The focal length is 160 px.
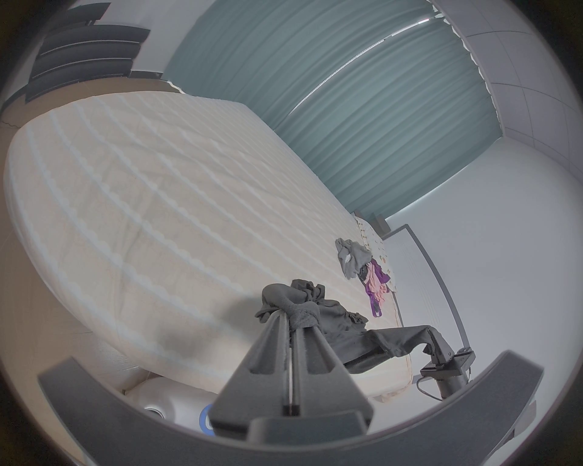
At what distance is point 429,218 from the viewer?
4.452ft

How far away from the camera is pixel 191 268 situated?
24.1 centimetres

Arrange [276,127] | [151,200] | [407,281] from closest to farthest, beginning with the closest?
[151,200], [407,281], [276,127]

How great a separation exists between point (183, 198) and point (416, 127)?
202.8 centimetres

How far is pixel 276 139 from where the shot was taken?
3.573 feet

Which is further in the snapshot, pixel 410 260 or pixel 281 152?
pixel 410 260

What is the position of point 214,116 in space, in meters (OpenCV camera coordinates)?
(-0.356, -0.542, 0.580)

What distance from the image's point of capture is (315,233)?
681 millimetres

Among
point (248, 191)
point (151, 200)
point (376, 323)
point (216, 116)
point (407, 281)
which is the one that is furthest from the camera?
point (407, 281)

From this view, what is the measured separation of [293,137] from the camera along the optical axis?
4.811 feet

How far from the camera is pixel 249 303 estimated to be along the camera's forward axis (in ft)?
0.949

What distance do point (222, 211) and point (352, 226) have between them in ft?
3.938

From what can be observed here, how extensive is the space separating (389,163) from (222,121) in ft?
5.408

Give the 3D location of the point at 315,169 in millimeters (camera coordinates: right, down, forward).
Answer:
(267, -701, 1648)

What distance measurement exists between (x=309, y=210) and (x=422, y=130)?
1649mm

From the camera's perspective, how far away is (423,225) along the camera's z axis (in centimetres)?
137.7

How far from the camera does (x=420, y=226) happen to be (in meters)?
1.401

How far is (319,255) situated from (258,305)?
35.6 centimetres

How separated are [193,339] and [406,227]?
6.462 ft

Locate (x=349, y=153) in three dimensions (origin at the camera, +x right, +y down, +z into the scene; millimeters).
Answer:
(614, -827, 1486)

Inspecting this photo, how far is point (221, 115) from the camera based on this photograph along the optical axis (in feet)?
2.105

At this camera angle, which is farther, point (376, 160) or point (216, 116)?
point (376, 160)

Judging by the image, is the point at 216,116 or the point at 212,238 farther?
the point at 216,116
